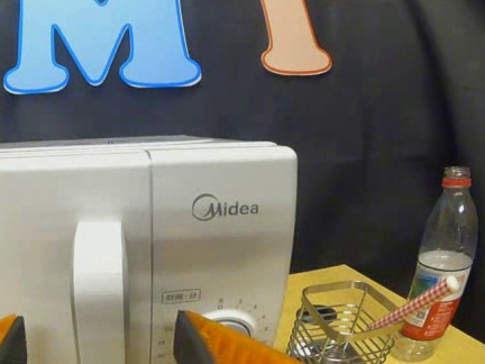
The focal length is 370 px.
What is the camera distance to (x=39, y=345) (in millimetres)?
144

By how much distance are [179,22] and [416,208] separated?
2.107 feet

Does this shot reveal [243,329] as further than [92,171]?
Yes

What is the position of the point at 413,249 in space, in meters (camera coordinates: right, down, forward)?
(0.401, 0.166, 0.756)

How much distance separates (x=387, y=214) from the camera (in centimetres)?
74.3

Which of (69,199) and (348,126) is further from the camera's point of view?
(348,126)

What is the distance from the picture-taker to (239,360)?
113mm

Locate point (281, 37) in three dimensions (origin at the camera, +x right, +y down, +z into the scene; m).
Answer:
(0.094, -0.309, 0.663)

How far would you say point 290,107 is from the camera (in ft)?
2.205

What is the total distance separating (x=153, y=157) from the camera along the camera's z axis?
15.0 cm

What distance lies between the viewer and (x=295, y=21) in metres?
0.671

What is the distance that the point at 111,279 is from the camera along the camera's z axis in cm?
12.6

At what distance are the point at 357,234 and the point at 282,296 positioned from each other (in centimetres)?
59.1

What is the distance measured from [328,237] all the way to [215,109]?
35.2cm

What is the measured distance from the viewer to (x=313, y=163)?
690mm

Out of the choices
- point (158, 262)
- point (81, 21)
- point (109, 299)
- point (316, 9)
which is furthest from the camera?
point (316, 9)
